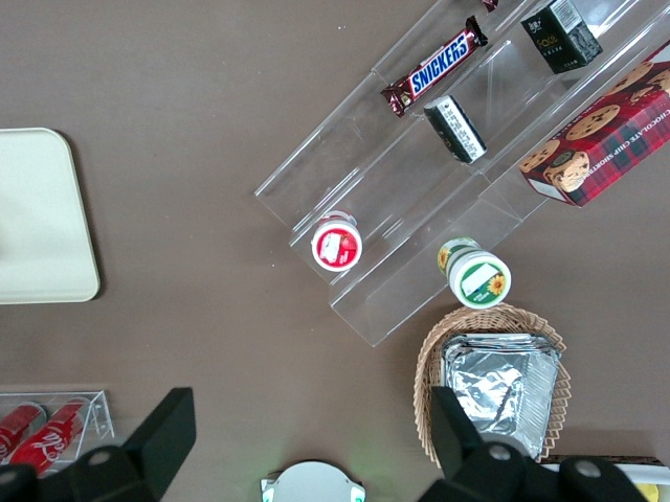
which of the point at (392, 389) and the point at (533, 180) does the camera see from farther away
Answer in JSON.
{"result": "point at (392, 389)"}
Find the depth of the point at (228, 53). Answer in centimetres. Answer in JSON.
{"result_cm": 52.8}
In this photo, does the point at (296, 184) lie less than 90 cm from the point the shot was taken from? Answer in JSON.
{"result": true}
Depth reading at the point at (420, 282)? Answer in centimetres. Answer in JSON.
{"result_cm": 52.2}
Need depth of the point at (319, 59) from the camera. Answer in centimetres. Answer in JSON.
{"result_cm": 53.2}
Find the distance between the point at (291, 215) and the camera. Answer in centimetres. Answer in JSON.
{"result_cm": 58.7}
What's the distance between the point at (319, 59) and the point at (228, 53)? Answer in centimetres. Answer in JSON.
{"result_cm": 11.5}
